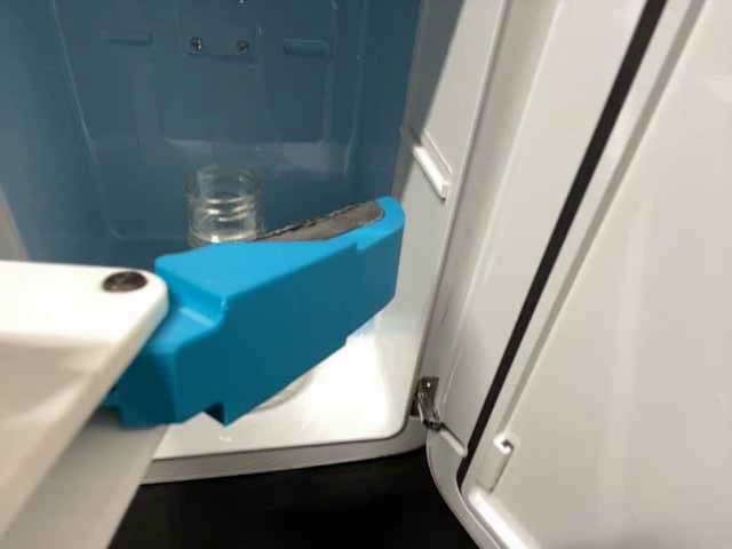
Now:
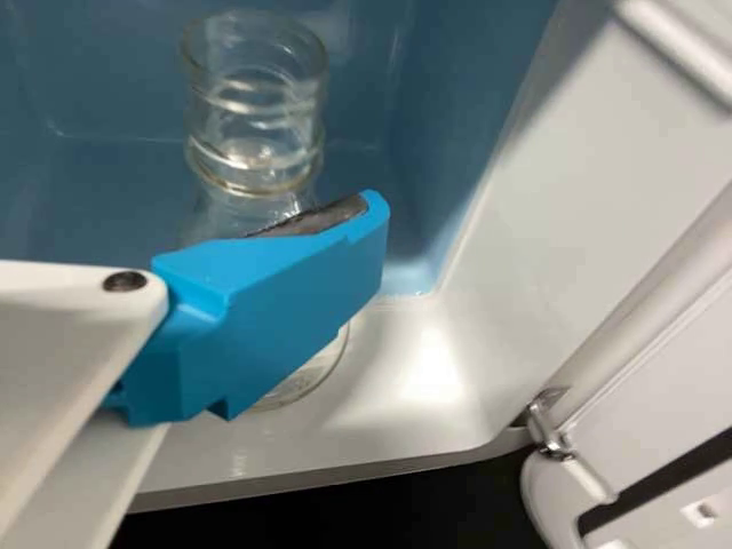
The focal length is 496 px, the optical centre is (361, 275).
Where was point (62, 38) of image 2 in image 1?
[124, 173]
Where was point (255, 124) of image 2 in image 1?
[223, 219]
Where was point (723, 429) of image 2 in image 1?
[493, 380]
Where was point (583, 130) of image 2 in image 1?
[415, 215]
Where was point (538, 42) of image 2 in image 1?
[398, 167]
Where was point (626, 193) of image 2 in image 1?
[428, 247]
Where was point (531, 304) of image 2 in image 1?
[409, 323]
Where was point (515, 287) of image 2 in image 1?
[403, 315]
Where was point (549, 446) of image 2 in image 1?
[429, 420]
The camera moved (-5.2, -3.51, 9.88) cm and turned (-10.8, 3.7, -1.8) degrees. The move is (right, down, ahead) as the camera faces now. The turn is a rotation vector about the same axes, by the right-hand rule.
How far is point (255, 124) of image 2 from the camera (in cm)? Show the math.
In image 1: (223, 219)
Lens distortion: small
Without the rotation = (223, 219) rotated by (10.8, -3.7, 1.8) degrees = (185, 114)
Shift in x = 185 - 255 = -70 px
Pixels from centre = 185 - 361 = -176 px
Depth = (focal length · move right - pixels from centre · move ahead) / shift = (496 · (-5.2) - (-176) · 9.88) / (-70) = (-2579.2 - (-1738.88)) / (-70) = -840.32 / (-70) = 12.0 cm
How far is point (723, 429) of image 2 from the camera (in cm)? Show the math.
In image 1: (493, 380)
Lens distortion: small
Without the rotation = (493, 380) rotated by (10.8, -3.7, 1.8) degrees = (455, 288)
Shift in x = 455 - 723 = -268 px
Pixels from centre = 455 - 361 = 94 px
Depth = (focal length · move right - pixels from centre · move ahead) / shift = (496 · (-5.2) - 94 · 9.88) / (-268) = (-2579.2 - 928.72) / (-268) = -3507.92 / (-268) = 13.1 cm
